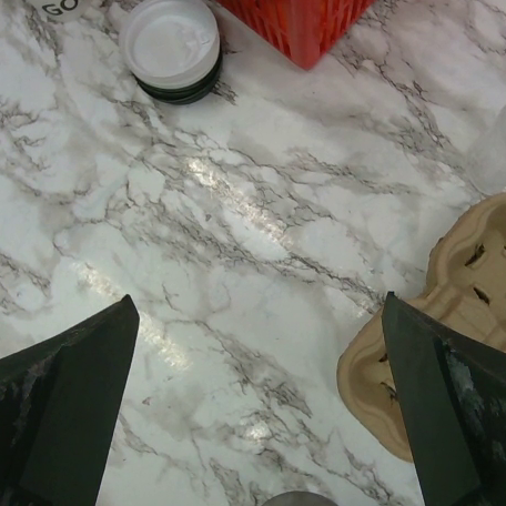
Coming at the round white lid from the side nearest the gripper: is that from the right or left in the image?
Right.
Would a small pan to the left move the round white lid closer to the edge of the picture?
No.
